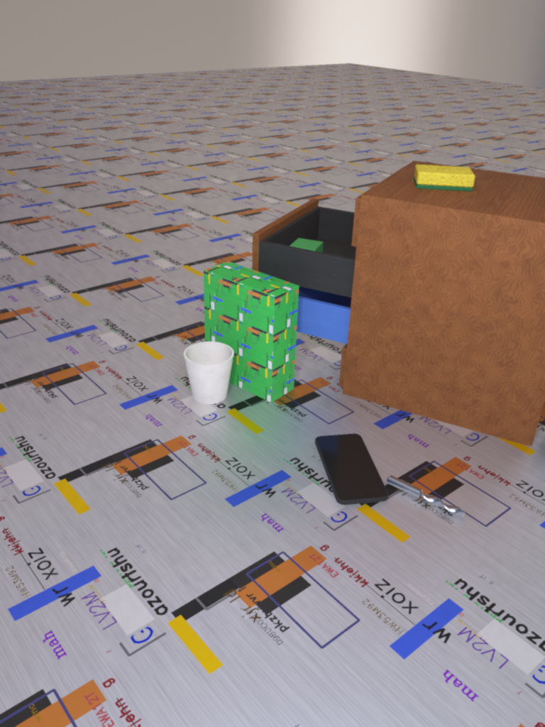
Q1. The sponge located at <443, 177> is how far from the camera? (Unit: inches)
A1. 40.5 inches

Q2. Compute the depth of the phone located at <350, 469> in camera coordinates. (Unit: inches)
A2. 38.3 inches

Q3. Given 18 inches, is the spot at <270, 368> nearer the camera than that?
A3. No

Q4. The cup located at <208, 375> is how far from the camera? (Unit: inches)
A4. 43.0 inches

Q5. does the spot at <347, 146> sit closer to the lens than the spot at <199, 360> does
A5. No

